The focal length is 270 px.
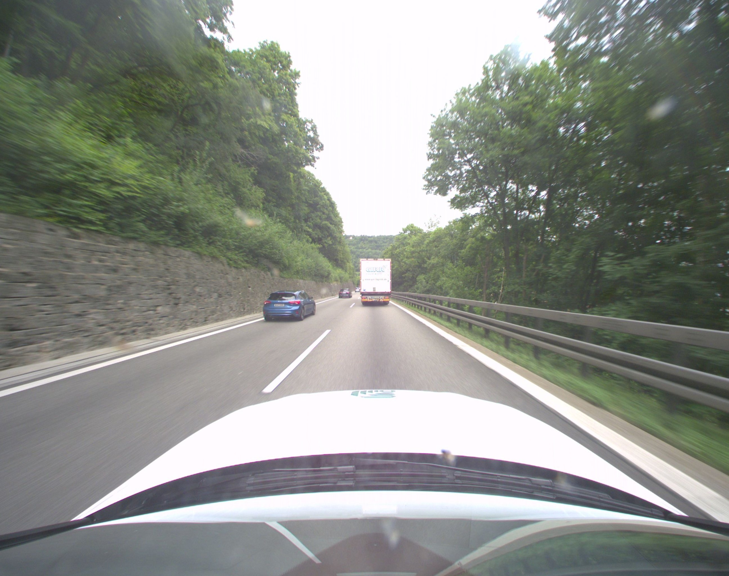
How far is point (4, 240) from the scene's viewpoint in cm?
542

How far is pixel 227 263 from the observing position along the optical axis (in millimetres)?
14028

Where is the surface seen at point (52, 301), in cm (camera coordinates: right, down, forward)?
(-686, 31, 590)

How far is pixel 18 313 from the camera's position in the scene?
5.33 m

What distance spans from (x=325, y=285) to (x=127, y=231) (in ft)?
116

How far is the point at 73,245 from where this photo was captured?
6.67 meters

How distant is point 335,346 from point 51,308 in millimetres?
6207

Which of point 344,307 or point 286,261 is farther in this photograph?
point 286,261

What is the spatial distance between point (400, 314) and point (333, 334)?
7.44 meters

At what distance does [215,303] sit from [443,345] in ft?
32.4

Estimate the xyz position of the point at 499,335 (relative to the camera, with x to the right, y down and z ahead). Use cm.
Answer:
(395, 149, 832)

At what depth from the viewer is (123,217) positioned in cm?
831

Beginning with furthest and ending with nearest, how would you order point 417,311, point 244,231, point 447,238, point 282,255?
point 447,238, point 282,255, point 244,231, point 417,311

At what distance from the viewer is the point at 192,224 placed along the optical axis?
11.8 meters

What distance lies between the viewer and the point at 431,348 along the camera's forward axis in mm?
6795

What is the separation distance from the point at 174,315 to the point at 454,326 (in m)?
10.1

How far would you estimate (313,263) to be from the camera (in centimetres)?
3468

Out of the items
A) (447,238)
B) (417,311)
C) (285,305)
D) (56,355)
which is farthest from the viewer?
(447,238)

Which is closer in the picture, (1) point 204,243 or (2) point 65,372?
(2) point 65,372

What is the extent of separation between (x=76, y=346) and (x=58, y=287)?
4.47 feet

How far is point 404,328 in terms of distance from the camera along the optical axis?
33.7 ft

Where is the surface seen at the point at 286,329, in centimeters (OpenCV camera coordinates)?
(-320, 162, 1047)

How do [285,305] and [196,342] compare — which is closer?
[196,342]
